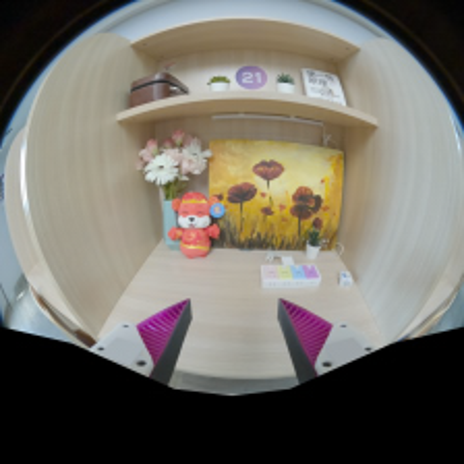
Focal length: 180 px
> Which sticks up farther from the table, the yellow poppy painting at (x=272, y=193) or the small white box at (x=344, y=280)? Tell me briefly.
The one that's taller is the yellow poppy painting.
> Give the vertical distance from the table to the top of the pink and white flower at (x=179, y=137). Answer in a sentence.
Measured up from the table, the highest point of the pink and white flower at (x=179, y=137) is at 17.1 inches.
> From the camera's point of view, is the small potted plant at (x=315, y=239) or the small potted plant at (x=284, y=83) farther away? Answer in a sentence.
Seen from the camera, of the small potted plant at (x=284, y=83) and the small potted plant at (x=315, y=239) the further one is the small potted plant at (x=315, y=239).
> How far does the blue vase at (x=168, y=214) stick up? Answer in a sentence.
In this pose, the height of the blue vase at (x=168, y=214) is 7.7 inches.
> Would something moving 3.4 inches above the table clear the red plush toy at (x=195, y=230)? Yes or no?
No.
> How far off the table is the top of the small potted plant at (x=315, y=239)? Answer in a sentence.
The top of the small potted plant at (x=315, y=239) is 4.8 inches above the table.
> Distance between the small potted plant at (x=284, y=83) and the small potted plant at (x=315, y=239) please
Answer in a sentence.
A string stretched from the small potted plant at (x=284, y=83) to the small potted plant at (x=315, y=239) would measure 20.7 inches.
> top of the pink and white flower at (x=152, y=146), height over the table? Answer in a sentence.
Measured up from the table, the highest point of the pink and white flower at (x=152, y=146) is at 16.3 inches.
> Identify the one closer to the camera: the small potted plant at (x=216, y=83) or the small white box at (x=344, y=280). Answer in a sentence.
Weighing the small potted plant at (x=216, y=83) against the small white box at (x=344, y=280) for camera distance, the nearer is the small potted plant.
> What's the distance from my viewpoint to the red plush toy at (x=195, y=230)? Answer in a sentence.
The red plush toy at (x=195, y=230) appears at a camera distance of 23.9 inches.
